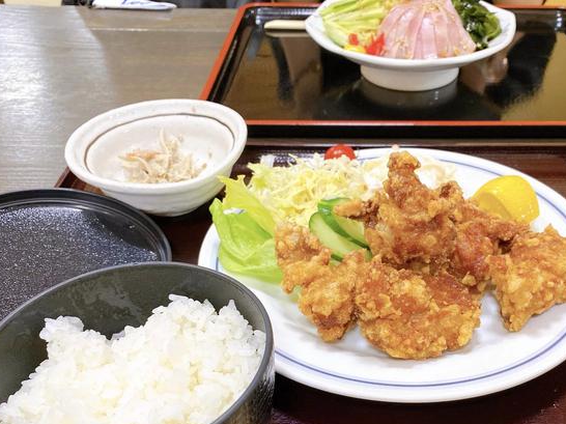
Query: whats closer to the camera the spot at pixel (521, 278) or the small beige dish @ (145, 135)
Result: The spot at pixel (521, 278) is in front.
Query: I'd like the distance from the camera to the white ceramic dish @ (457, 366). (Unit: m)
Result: Estimated at 0.373 m.
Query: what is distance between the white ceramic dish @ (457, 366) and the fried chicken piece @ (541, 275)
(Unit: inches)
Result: Estimated: 2.6 in.
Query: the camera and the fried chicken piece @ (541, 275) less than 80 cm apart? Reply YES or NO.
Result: YES
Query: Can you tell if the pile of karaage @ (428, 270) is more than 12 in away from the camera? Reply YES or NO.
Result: YES
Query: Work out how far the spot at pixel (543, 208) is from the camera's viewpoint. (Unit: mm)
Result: Estimated at 466 mm.
